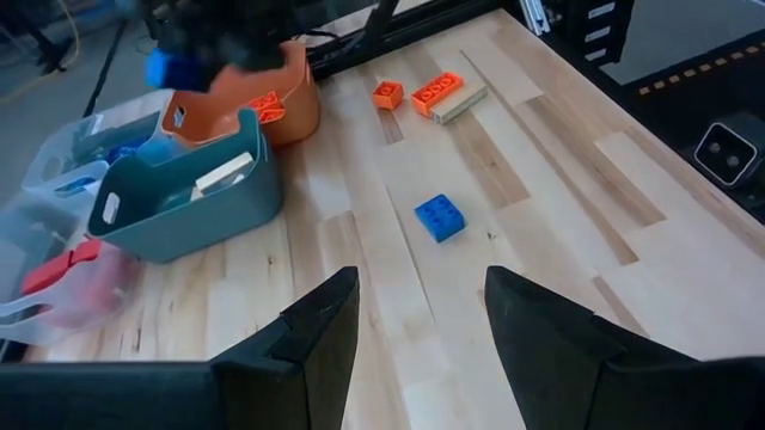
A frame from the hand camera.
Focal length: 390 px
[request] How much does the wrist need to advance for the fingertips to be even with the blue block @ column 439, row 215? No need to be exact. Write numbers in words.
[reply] twenty-six centimetres
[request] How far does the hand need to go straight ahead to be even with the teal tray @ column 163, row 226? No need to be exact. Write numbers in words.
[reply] twenty-eight centimetres
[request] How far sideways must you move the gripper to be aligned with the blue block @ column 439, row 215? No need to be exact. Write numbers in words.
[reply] four centimetres right
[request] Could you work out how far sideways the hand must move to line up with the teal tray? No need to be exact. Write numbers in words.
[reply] twenty-five centimetres left
